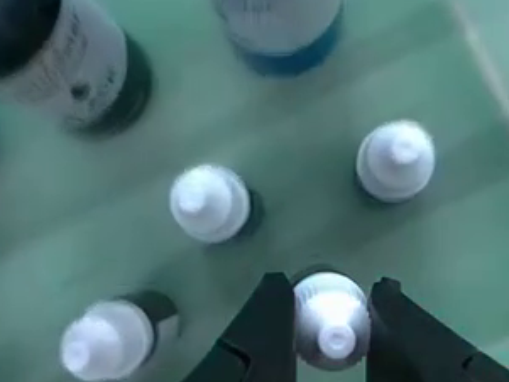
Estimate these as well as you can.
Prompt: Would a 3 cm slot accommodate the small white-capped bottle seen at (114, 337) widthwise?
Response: Yes.

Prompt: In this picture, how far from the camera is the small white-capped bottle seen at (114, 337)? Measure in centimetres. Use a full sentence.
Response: Looking through the camera, the small white-capped bottle seen at (114, 337) is about 12.7 cm away.

